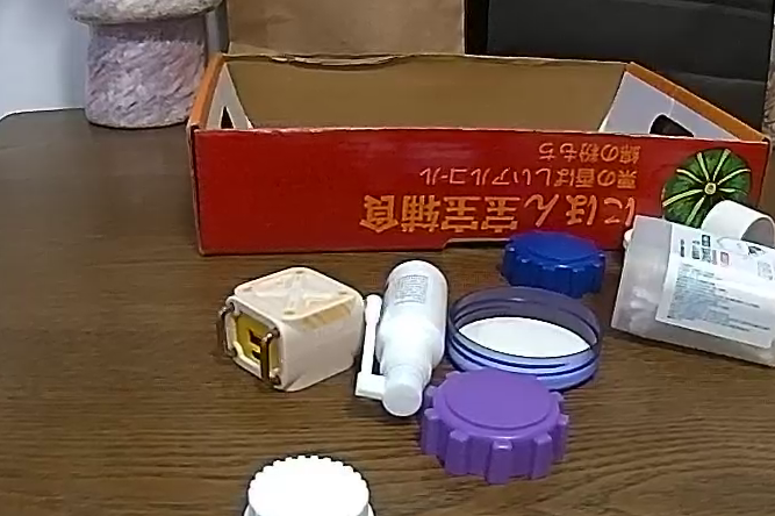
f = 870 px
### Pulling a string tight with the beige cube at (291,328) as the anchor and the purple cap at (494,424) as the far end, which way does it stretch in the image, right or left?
Right.

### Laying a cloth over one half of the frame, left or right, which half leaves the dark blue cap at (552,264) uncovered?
Left.

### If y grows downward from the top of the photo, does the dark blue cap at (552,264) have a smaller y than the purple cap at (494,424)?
Yes.

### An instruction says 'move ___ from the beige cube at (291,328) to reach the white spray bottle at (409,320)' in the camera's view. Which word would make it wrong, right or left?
Left.

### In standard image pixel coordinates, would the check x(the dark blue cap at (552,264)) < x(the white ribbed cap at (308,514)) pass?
No.

